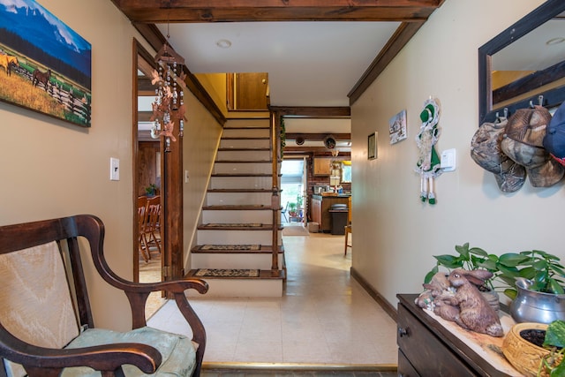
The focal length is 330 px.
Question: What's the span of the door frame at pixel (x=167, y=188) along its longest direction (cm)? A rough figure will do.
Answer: 194 centimeters

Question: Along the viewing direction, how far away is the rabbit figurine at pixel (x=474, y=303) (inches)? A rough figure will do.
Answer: 44 inches

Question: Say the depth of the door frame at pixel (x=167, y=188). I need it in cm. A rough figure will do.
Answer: 263 centimeters

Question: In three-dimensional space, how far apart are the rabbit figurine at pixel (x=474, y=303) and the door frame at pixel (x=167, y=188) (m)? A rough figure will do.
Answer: 2.23 meters

